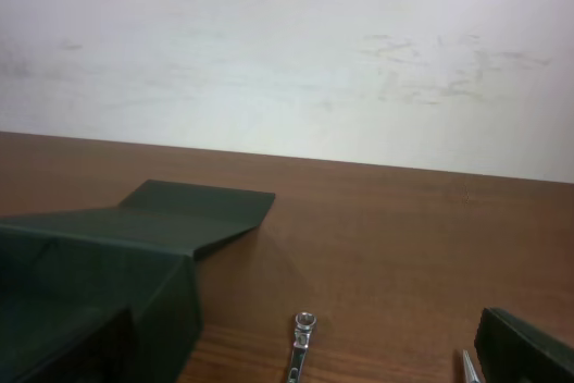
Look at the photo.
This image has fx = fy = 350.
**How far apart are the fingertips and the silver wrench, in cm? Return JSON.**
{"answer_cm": 23.8}

